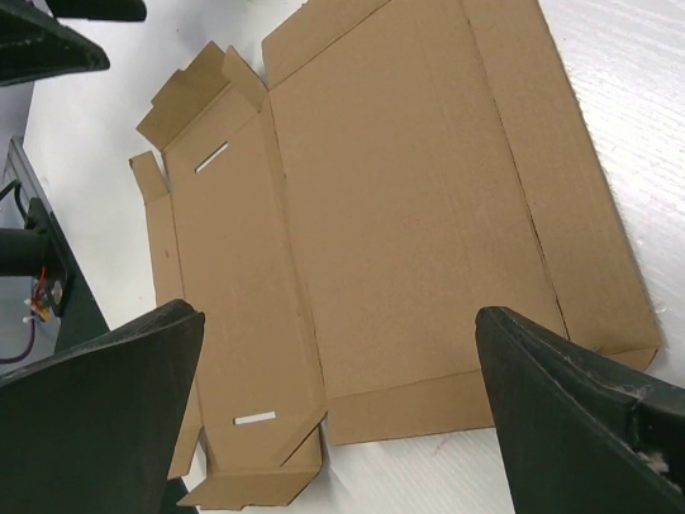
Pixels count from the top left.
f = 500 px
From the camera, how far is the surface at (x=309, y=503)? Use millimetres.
298
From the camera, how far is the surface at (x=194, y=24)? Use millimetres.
409
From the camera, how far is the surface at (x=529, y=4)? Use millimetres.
209
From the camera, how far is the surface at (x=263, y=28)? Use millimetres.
341
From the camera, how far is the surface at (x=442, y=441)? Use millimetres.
235
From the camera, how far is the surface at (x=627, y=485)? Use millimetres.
71
